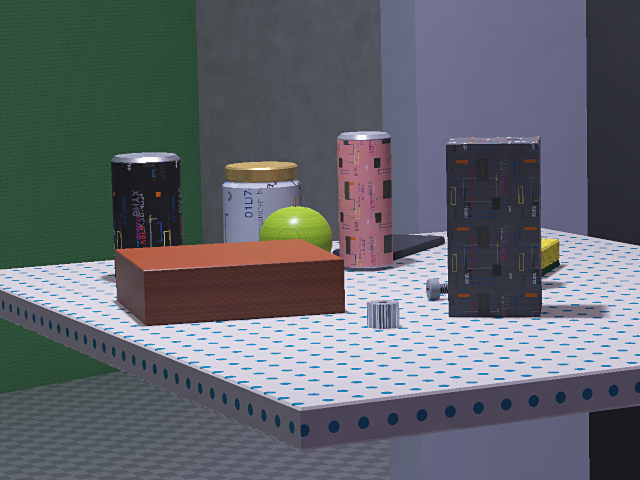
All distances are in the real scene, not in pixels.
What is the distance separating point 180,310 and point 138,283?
0.05 metres

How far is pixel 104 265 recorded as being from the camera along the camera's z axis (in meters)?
2.14

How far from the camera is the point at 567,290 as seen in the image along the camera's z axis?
190.6 cm

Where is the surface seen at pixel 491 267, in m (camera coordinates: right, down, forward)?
(0.144, 0.023, 1.762)

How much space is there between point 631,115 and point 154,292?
0.79 metres

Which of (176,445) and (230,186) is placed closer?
(230,186)

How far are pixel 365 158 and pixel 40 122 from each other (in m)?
3.50

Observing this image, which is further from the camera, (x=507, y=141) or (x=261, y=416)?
(x=507, y=141)

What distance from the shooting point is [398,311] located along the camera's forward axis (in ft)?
5.68

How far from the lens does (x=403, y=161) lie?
3.40 metres

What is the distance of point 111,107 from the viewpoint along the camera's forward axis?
5609 mm

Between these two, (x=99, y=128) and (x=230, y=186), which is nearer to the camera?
(x=230, y=186)

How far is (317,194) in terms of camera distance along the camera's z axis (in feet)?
18.13

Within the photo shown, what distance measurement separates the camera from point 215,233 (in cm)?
583.2

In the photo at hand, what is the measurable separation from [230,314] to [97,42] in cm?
385.8

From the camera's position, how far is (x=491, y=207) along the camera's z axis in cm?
175.6

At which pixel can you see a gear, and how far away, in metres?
[383,314], 1.722 metres

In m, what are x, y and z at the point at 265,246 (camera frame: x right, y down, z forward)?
(-0.049, 0.006, 1.893)

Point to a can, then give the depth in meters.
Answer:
[365,201], 2.043 meters
